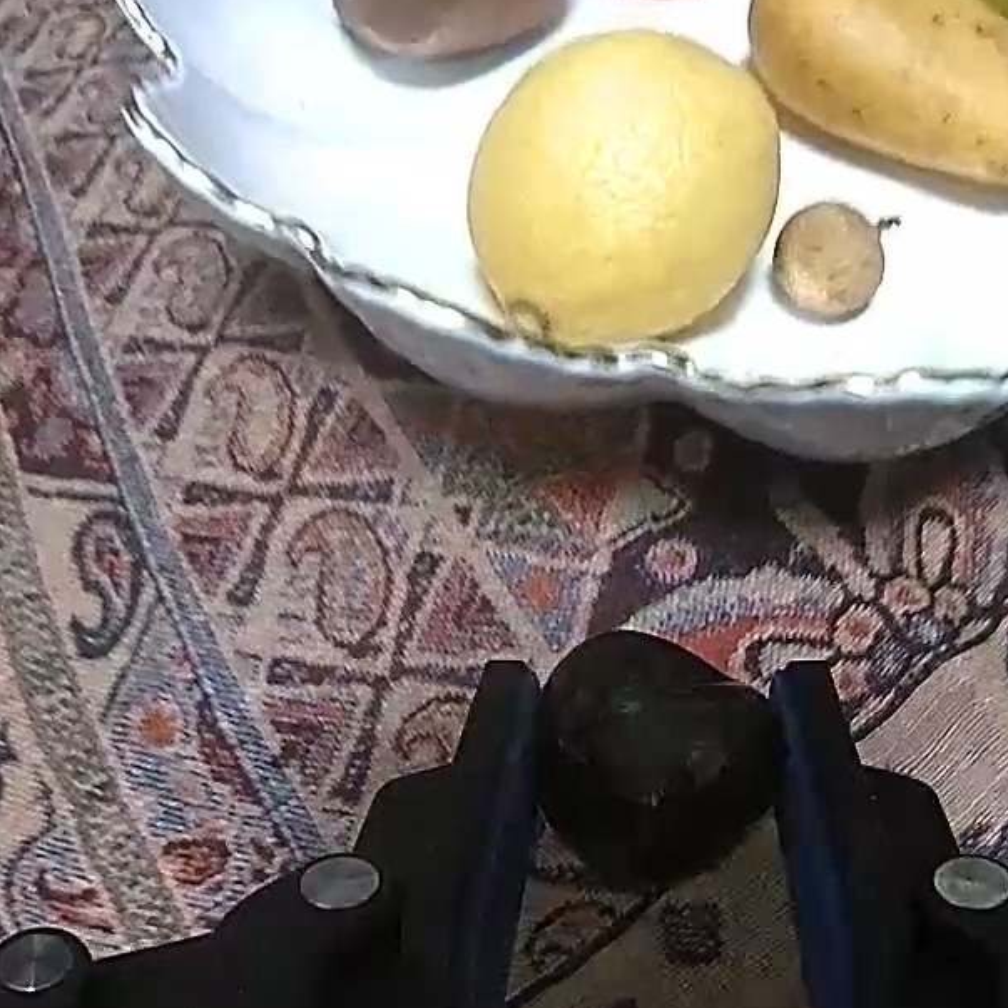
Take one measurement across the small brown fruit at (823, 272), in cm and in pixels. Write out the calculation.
Physical span ≈ 2.3 cm
Opposite edges: (809, 317), (846, 206)
Apparent span = √((846 - 809)² + (317 - 206)²) = 117 px
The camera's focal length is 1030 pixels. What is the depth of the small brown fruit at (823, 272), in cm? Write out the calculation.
Depth = focal length × physical span / apparent span = 1030 × 2.3 / 117 = 20.2 cm
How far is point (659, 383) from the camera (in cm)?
13.9
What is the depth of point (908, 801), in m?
0.092
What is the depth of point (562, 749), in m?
0.109
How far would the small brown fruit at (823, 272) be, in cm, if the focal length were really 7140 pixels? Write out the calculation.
Depth = focal length × physical span / apparent span = 7140 × 2.3 / 117 = 140.4 cm
